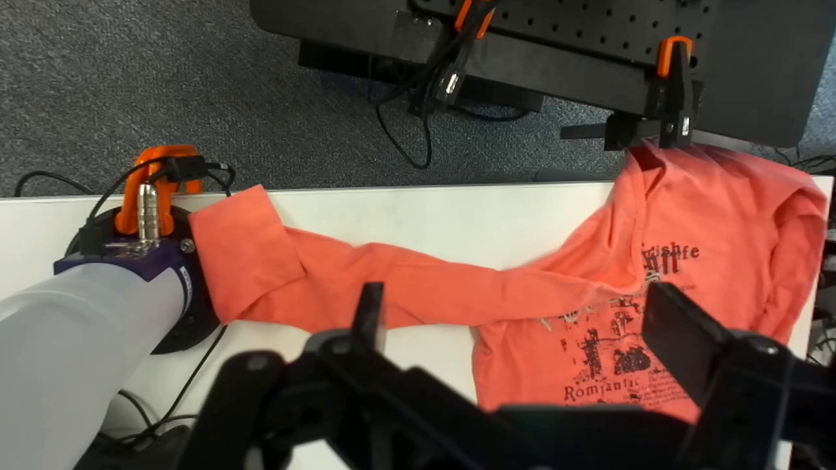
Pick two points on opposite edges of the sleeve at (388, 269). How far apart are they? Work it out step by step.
True size ≈ 47.4 cm
Edges: (197, 250), (620, 294)
Size in the image = √((620 − 197)² + (294 − 250)²) = 425 px
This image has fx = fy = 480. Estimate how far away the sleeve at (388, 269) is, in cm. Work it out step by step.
Depth = focal length × true size ÷ size in the image = 480 × 47.4 ÷ 425 = 53.5 cm
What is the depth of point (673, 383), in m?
0.63
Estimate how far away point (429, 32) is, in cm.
45.9
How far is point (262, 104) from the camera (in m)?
1.22
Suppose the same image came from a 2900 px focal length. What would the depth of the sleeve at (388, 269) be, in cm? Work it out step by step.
Depth = focal length × true size ÷ size in the image = 2900 × 47.4 ÷ 425 = 323.4 cm
